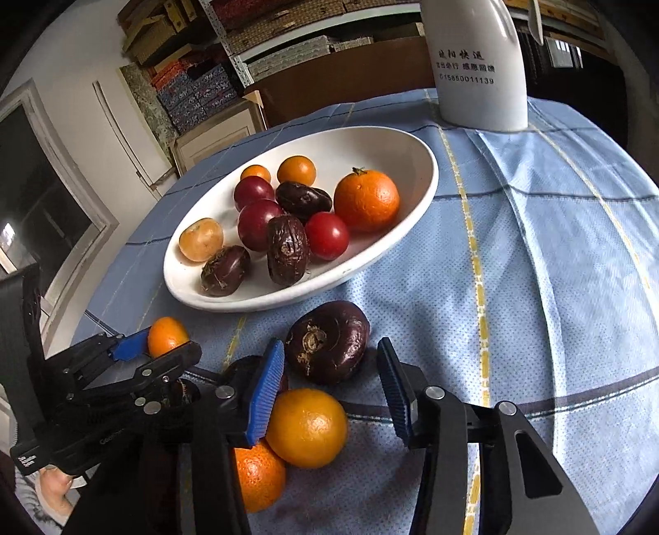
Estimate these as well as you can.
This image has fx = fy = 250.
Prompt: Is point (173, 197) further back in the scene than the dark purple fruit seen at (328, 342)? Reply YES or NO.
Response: YES

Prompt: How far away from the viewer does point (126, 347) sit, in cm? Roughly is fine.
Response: 15

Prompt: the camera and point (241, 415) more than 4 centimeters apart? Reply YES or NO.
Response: YES

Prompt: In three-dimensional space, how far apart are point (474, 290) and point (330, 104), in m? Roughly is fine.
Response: 1.12

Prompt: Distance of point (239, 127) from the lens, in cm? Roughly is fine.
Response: 101

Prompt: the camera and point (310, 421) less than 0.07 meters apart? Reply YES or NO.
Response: NO

